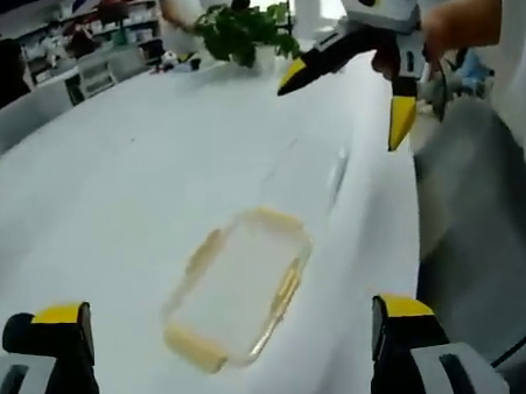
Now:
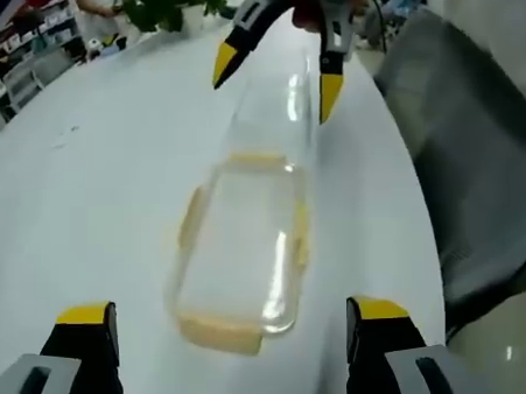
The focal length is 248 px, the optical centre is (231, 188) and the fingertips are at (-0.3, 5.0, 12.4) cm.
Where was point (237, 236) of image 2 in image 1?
[236, 279]
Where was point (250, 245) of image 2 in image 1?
[244, 289]
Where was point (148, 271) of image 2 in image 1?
[155, 286]
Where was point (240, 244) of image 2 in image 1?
[236, 286]
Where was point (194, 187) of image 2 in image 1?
[213, 228]
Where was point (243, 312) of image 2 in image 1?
[218, 339]
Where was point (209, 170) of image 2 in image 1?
[232, 217]
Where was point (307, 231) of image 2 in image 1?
[291, 293]
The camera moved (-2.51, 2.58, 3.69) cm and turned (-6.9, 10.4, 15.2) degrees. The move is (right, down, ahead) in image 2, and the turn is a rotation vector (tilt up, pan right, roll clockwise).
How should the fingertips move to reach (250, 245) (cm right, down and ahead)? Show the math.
Same point in image 1: (244, 289)
Lens distortion: too large to triangulate
Depth ≈ 22.1 cm
Right of the camera = (x - centre x) × depth / focal length = (250 - 231) × 22.1 / 248 = 1.7 cm
Down from the camera = (y - centre y) × depth / focal length = (245 - 188) × 22.1 / 248 = 5.1 cm
From the fingertips = (right, down, depth) - fingertips = (1.7, 5.1, 22.1) - (-0.3, 5.0, 12.4) = (2.0, 0.1, 9.7) cm
Would closing now pinch that exact spot? no
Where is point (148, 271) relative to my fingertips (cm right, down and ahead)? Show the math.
Same point in image 1: (155, 286)
Lens distortion: too large to triangulate
Depth ≈ 21.7 cm
Right of the camera ≈ -7.9 cm
Down from the camera ≈ 7.8 cm
From the fingertips = (right, down, depth) - fingertips = (-7.9, 7.8, 21.7) - (-0.3, 5.0, 12.4) = (-7.6, 2.8, 9.3) cm
Would closing now pinch that exact spot? no
